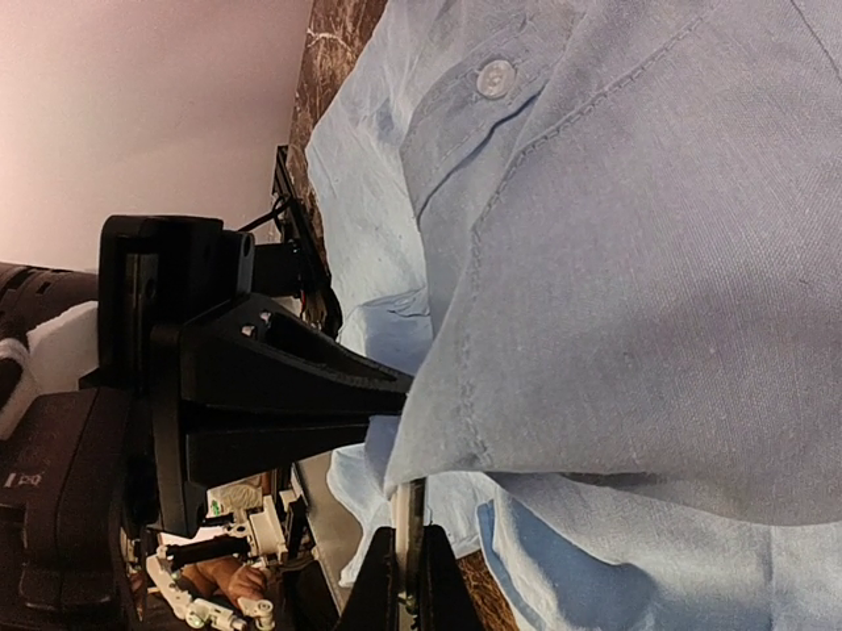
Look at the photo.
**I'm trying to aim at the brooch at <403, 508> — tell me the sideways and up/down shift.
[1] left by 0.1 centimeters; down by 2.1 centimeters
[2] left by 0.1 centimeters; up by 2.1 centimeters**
2

